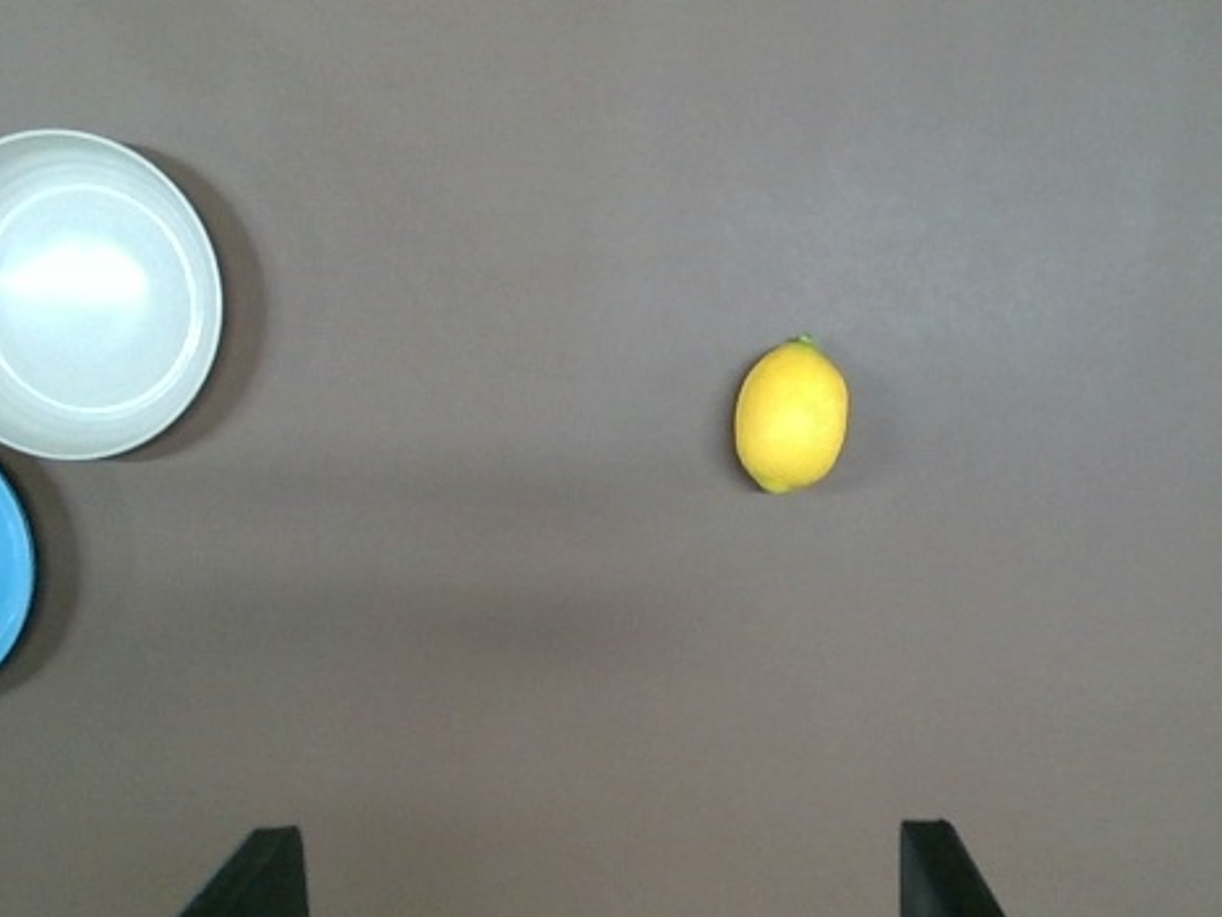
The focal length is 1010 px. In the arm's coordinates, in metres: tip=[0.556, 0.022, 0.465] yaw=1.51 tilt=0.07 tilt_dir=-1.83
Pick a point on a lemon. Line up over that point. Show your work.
Lemon: at (789, 406)
Where the gripper would land: (697, 486)
Offset right in the image: about 0.054 m
Offset up in the image: about 0.052 m
Image right, in the arm's axes = (cos(yaw), sin(yaw)) = (cos(1.51), sin(1.51)) = (0.061, 0.998)
Image up, in the arm's axes = (-sin(yaw), cos(yaw)) = (-0.998, 0.061)
Move = offset right * image right + offset up * image up = 0.054 * (0.061, 0.998) + 0.052 * (-0.998, 0.061) = (-0.049, 0.057) m
Goal = tip + move = (0.556, 0.022) + (-0.049, 0.057) = (0.507, 0.079) m
Distance to move = sqrt((-0.049)^2 + 0.057^2) = 0.075 m
Lined up to begin with (within 0.02 m)? 0.075 >= 0.02, so no
